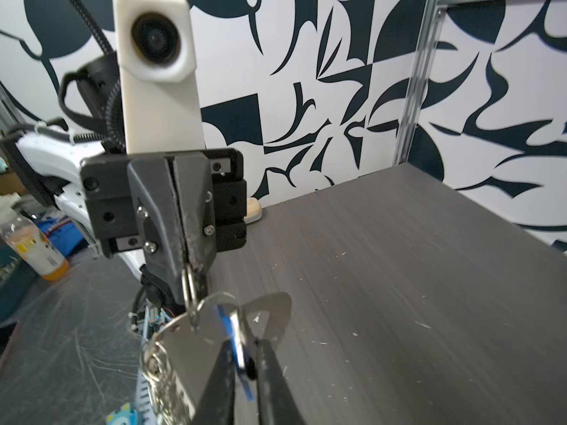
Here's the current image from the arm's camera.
Taking depth into account, what's the distance between the spot at pixel [186, 298] and the blue key seen at [240, 350], in centimeters? A rough figure will do.
Answer:
3 centimeters
Which one's further back, the spot at pixel [71, 249] or the blue key seen at [240, 350]?
Answer:
the spot at pixel [71, 249]
Give me the direct distance from the spot at pixel [57, 409] to the spot at pixel [170, 15]. I need it in centimeters. A rough figure will do.
Answer:
57 centimeters
